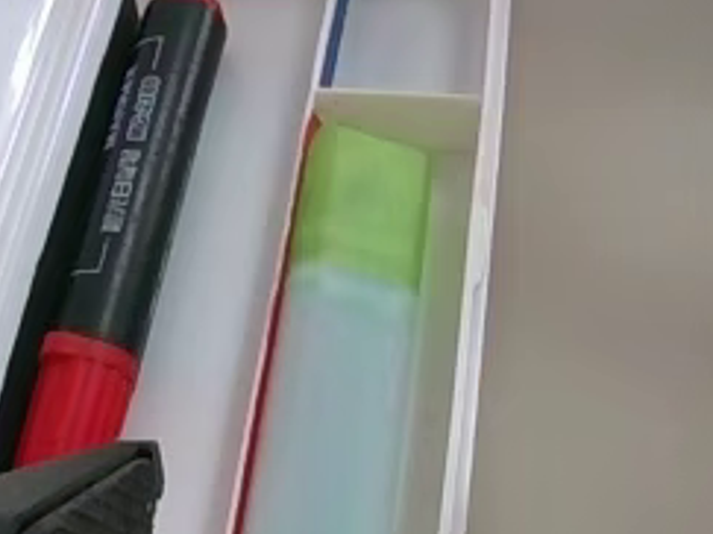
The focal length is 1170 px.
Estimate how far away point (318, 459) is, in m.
0.213
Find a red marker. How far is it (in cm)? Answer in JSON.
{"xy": [121, 230], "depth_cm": 22.6}
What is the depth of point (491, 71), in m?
0.242
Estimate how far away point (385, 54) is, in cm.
26.0
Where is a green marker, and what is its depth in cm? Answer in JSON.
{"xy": [335, 421], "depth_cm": 21.6}
